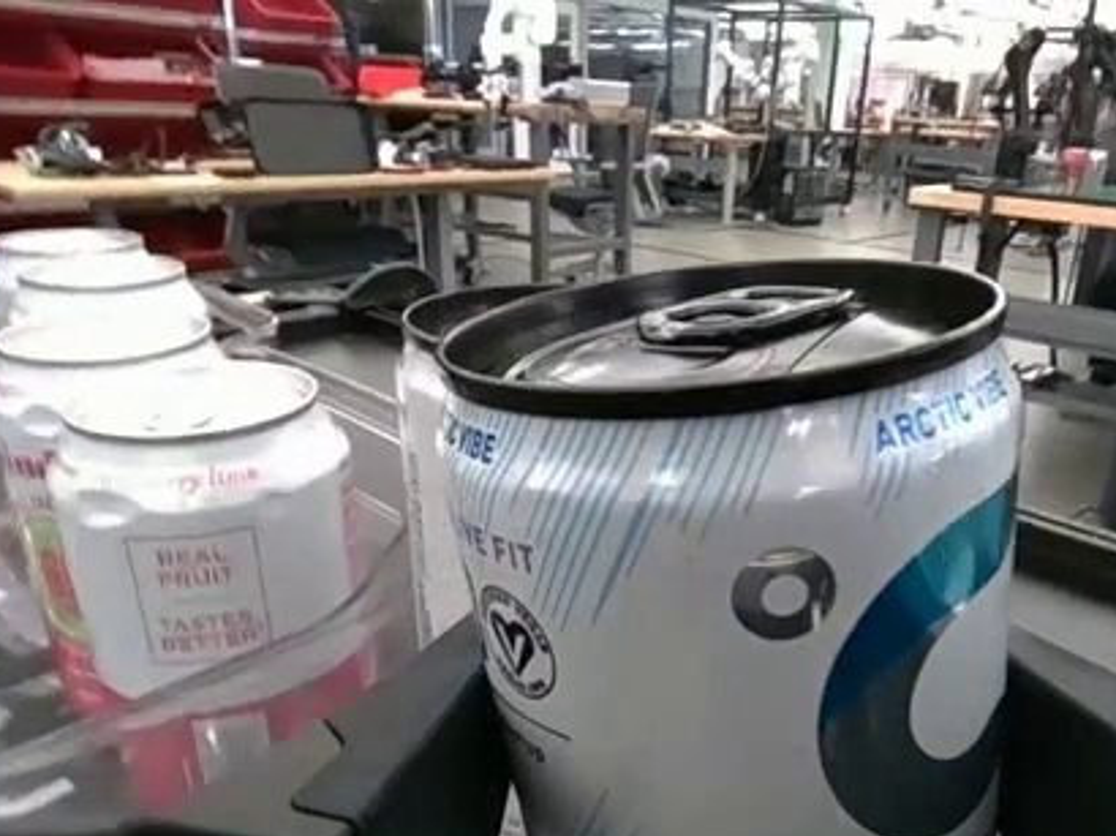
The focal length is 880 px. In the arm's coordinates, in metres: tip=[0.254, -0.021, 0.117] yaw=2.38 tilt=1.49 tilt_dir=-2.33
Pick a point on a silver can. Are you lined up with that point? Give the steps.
Silver can: pixel (749, 633)
Spot straight below the gripper: (748, 644)
Error right in the picture ≈ -0.004 m
Error up in the picture ≈ -0.032 m
Picture right, in the arm's axes = (cos(yaw), sin(yaw)) = (cos(2.38), sin(2.38)) = (-0.724, 0.690)
Picture up, in the arm's axes = (-sin(yaw), cos(yaw)) = (-0.690, -0.724)
Move = error right * picture right + error up * picture up = -0.004 * (-0.724, 0.690) + (-0.032) * (-0.690, -0.724) = (0.025, 0.020) m
Target = tip + move = (0.254, -0.021) + (0.025, 0.020) = (0.279, -0.001) m
Length of the move = sqrt(0.025^2 + 0.020^2) = 0.032 m
Lined up (within 0.02 m)? 0.032 >= 0.02, so no
